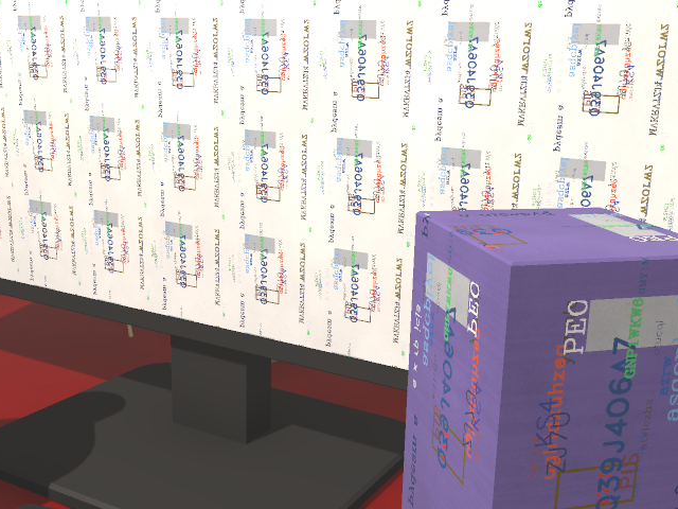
[INFO] sensor-to-spot at pixel column 408, row 258 distance (inches): 15.5
[INFO] sensor-to-spot at pixel column 525, row 234 distance (inches): 9.2
[INFO] sensor-to-spot at pixel column 408, row 48 distance (inches): 14.7
[INFO] sensor-to-spot at pixel column 229, row 470 distance (inches): 17.8
[INFO] sensor-to-spot at pixel column 673, row 391 distance (inches): 8.8
